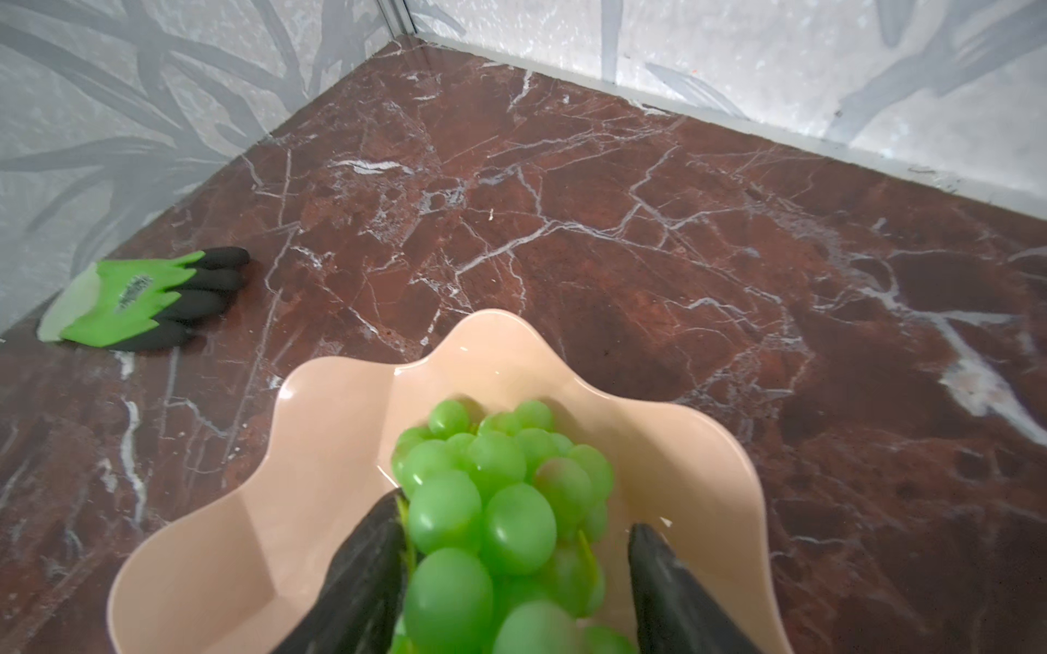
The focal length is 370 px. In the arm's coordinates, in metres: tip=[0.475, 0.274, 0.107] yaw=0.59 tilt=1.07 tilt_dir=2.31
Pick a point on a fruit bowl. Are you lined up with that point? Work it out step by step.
Fruit bowl: pixel (216, 587)
Going straight down, the gripper lands at: (505, 539)
Offset right in the picture ≈ -0.147 m
Offset up in the picture ≈ -0.007 m
Picture right, in the arm's axes = (cos(yaw), sin(yaw)) = (cos(0.59), sin(0.59)) = (0.831, 0.556)
Picture up, in the arm's axes = (-sin(yaw), cos(yaw)) = (-0.556, 0.831)
Move = offset right × picture right + offset up × picture up = -0.147 × (0.831, 0.556) + (-0.007) × (-0.556, 0.831) = (-0.118, -0.088) m
Target = tip + move = (0.475, 0.274) + (-0.118, -0.088) = (0.357, 0.186) m
Distance to move = √((-0.118)² + (-0.088)²) = 0.147 m
Lined up (within 0.02 m)? 0.147 ≥ 0.02, so no
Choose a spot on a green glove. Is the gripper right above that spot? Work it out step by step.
Green glove: pixel (128, 305)
Going straight down, the gripper lands at: (505, 539)
Offset right in the picture ≈ -0.394 m
Offset up in the picture ≈ 0.205 m
Picture right, in the arm's axes = (cos(yaw), sin(yaw)) = (cos(0.59), sin(0.59)) = (0.831, 0.556)
Picture up, in the arm's axes = (-sin(yaw), cos(yaw)) = (-0.556, 0.831)
Move = offset right × picture right + offset up × picture up = -0.394 × (0.831, 0.556) + 0.205 × (-0.556, 0.831) = (-0.441, -0.049) m
Target = tip + move = (0.475, 0.274) + (-0.441, -0.049) = (0.034, 0.225) m
Distance to move = √((-0.441)² + (-0.049)²) = 0.444 m
Lined up (within 0.02 m)? 0.444 ≥ 0.02, so no
